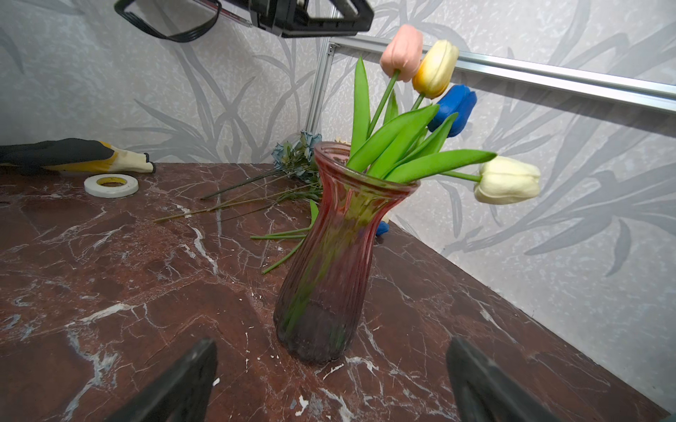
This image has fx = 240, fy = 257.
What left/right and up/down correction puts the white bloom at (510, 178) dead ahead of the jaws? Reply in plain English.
The horizontal and vertical correction to target the white bloom at (510, 178) is 14 cm right and 3 cm up.

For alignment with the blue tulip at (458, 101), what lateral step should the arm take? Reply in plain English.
With respect to the gripper tips, the lateral displacement of the blue tulip at (458, 101) is 12 cm right.

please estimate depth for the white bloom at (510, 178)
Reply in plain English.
The white bloom at (510, 178) lies at roughly 18 cm from the camera.

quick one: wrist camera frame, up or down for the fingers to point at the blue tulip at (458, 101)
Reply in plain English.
In the wrist camera image, pointing straight at the blue tulip at (458, 101) requires the gripper to move up.

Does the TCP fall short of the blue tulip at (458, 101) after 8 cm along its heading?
Yes.

